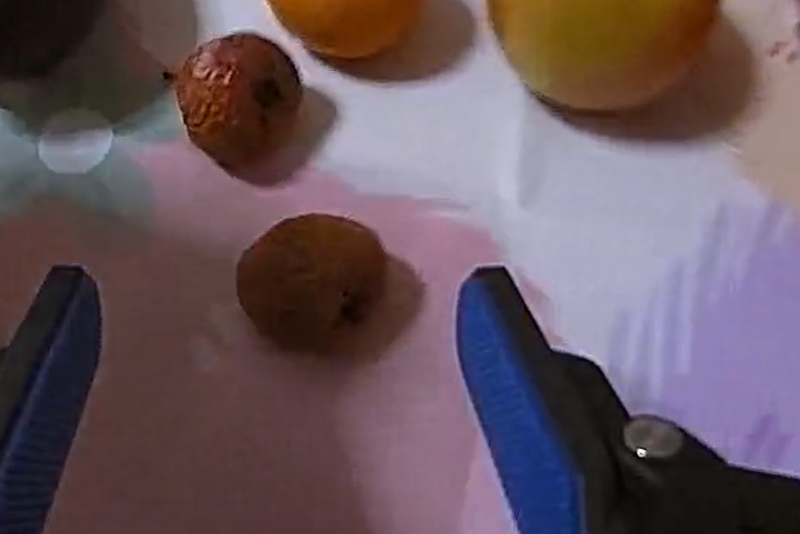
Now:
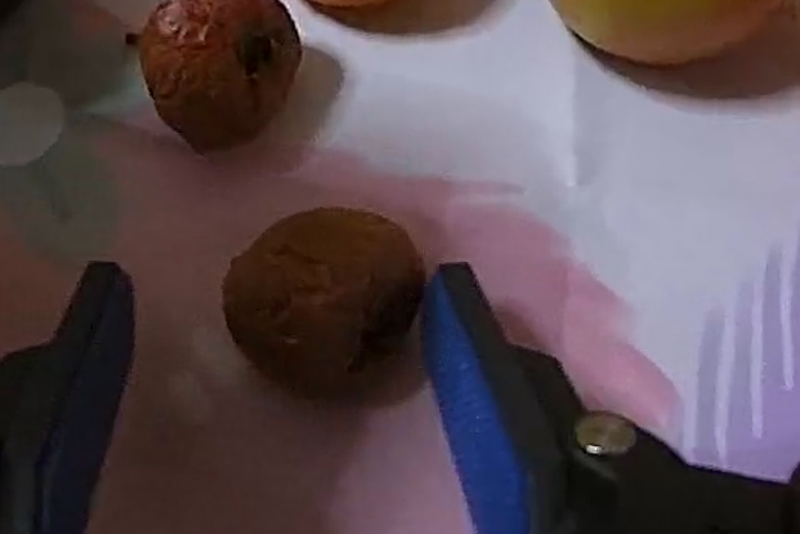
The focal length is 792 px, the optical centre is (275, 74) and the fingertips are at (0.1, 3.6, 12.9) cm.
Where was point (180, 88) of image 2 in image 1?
[208, 119]
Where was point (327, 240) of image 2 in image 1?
[316, 236]
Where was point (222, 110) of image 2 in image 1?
[240, 137]
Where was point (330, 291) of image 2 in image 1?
[315, 272]
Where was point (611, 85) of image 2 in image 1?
[553, 127]
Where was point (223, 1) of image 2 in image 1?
[243, 52]
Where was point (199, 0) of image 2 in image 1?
[225, 51]
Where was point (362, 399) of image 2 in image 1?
[339, 356]
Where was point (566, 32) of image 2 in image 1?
[518, 83]
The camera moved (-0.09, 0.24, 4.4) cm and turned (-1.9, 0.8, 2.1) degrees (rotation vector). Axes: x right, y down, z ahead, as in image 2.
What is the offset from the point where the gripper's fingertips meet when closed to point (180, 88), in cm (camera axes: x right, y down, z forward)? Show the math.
Match in image 1: (208, 119)
Lens distortion: small
With the camera's turn undone = (208, 119) rotated by (1.9, -0.8, -2.1) degrees = (198, 95)
Disparity in x = 198 - 180 = 18 px
Pixels from centre = 198 - 275 = -77 px
Depth = (focal length × move right - pixels from centre × move ahead) / disparity = (792 × (-0.09) - (-77) × 4.4) / 18 = (-71.28 - (-338.8)) / 18 = 267.52 / 18 = 14.9 cm
Right of the camera = (x - centre x) × depth / focal length = (180 - 275) × 14.9 / 792 = -1.8 cm
Down from the camera = (y - centre y) × depth / focal length = (88 - 74) × 14.9 / 792 = 0.3 cm
From the fingertips = (right, down, depth) - fingertips = (-1.8, 0.3, 14.9) - (0.1, 3.6, 12.9) = (-1.9, -3.3, 2.0) cm
Between the fingers? no
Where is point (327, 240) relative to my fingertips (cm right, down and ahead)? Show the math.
Match in image 1: (316, 236)
Lens distortion: small
With the camera's turn undone = (316, 236) rotated by (1.9, -0.8, -2.1) degrees = (310, 207)
Disparity in y = 207 - 240 = -33 px
Pixels from centre = 207 - 74 = 133 px
Depth = (focal length × move down - pixels from centre × move ahead) / disparity = (792 × 0.24 - 133 × 4.4) / (-33) = (190.08 - 585.2) / (-33) = -395.12 / (-33) = 12.0 cm
Right of the camera = (x - centre x) × depth / focal length = (327 - 275) × 12.0 / 792 = 0.8 cm
Down from the camera = (y - centre y) × depth / focal length = (240 - 74) × 12.0 / 792 = 2.5 cm
From the fingertips = (right, down, depth) - fingertips = (0.8, 2.5, 12.0) - (0.1, 3.6, 12.9) = (0.7, -1.1, -0.9) cm
Between the fingers? maybe
